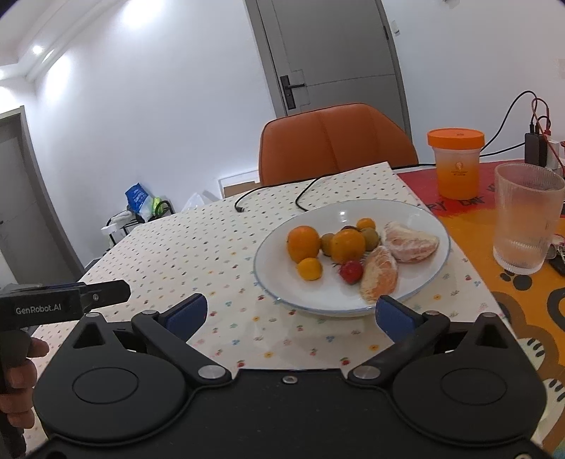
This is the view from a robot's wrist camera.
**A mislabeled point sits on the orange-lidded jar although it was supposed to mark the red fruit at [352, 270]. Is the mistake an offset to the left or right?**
right

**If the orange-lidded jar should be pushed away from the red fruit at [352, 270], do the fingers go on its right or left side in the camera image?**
left

